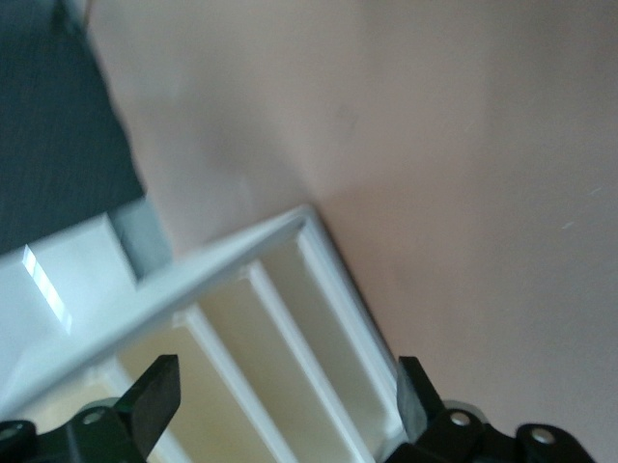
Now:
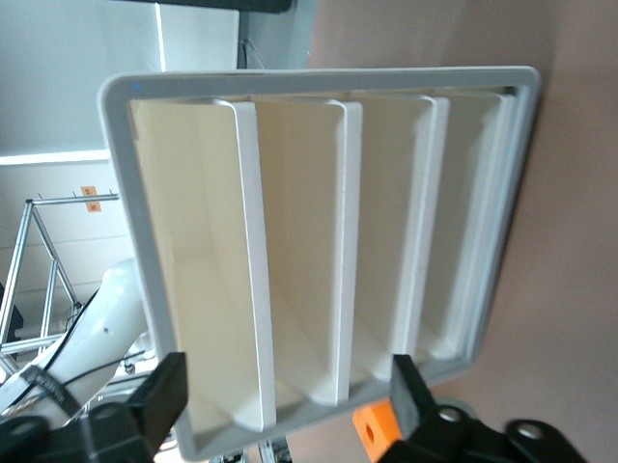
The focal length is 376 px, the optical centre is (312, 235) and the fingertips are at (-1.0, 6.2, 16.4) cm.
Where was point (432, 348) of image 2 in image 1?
[381, 426]
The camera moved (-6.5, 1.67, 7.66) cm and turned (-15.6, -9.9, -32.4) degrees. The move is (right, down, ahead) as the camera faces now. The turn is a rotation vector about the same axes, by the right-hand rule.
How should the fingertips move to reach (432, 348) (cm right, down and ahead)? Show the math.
Match in image 1: (381, 426)
Lens distortion: small
Without the rotation = (381, 426) rotated by (15.6, 9.9, 32.4) degrees = (358, 341)
Parallax in x = 358 - 432 = -74 px
Pixels from centre = 358 - 312 = 46 px
Depth = (focal length * move right - pixels from centre * move ahead) / parallax = (376 * (-6.5) - 46 * 7.66) / (-74) = (-2444 - 352.36) / (-74) = -2796.36 / (-74) = 37.8 cm
Right of the camera = (x - centre x) * depth / focal length = (432 - 312) * 37.8 / 376 = 12.1 cm
Down from the camera = (y - centre y) * depth / focal length = (348 - 235) * 37.8 / 376 = 11.4 cm
From the fingertips = (right, down, depth) - fingertips = (12.1, 11.4, 37.8) - (-1.0, 6.2, 16.4) = (13.1, 5.2, 21.4) cm
Between the fingers? no
